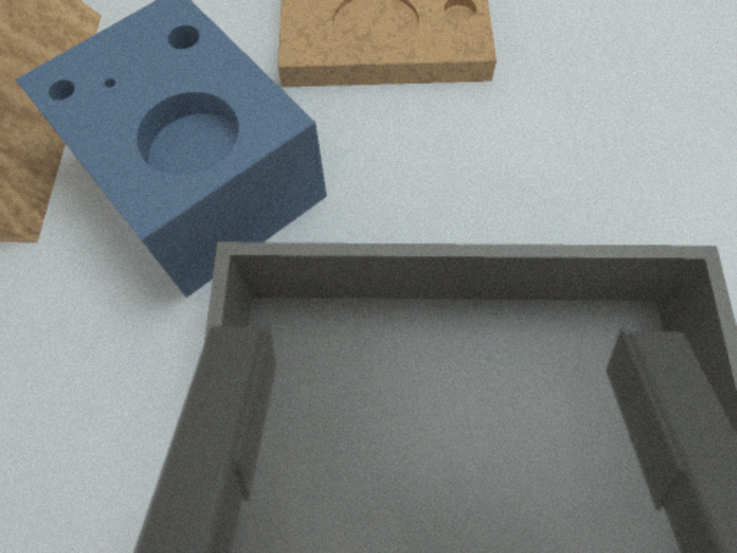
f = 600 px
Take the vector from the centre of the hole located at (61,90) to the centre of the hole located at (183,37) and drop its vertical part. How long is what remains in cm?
5
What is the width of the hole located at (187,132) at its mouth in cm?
4
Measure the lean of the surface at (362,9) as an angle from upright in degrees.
90
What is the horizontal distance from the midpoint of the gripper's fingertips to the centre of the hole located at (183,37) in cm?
17
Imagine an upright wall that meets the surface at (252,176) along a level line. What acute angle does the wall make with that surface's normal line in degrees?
90
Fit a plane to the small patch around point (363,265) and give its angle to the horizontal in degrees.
90
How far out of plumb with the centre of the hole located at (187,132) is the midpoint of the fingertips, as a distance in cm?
13
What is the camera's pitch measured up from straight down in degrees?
24
